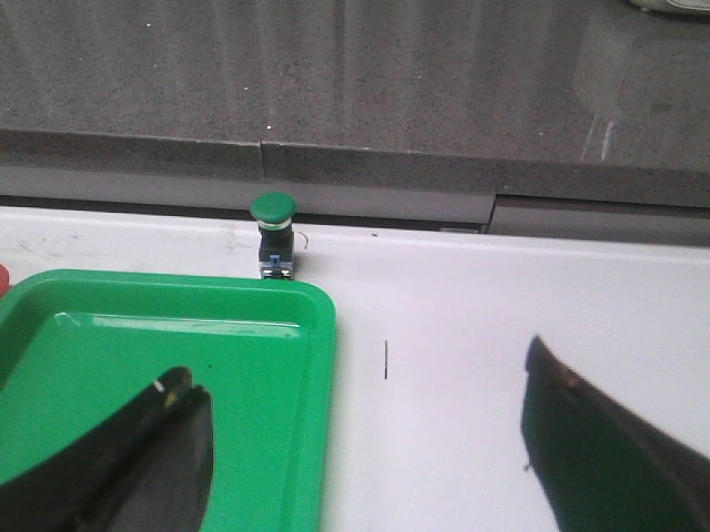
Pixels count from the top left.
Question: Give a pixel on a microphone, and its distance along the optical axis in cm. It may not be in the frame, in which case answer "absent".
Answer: absent

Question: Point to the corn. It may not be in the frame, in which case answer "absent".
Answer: absent

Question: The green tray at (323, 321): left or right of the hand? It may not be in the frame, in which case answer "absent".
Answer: left

